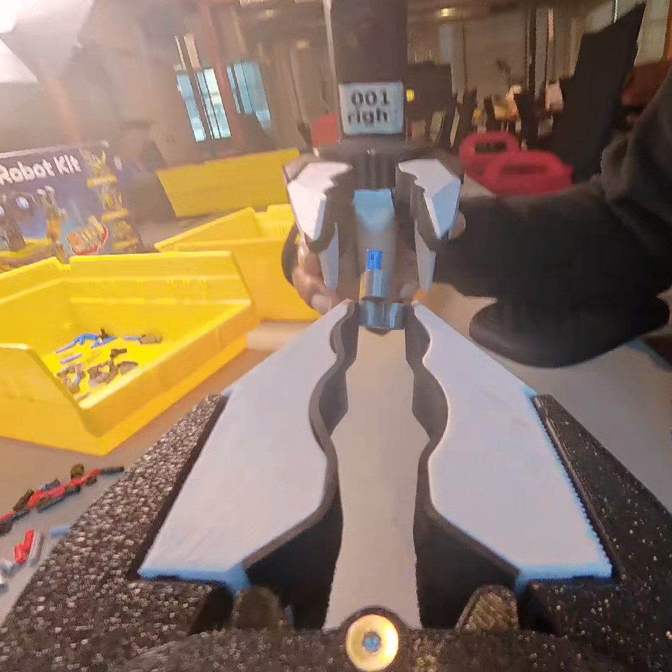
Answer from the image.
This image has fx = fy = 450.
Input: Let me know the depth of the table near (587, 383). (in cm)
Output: 33.0 cm
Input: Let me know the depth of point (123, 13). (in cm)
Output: 465.1 cm
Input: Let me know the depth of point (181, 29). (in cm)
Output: 503.0 cm
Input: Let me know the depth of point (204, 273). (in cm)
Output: 50.3 cm
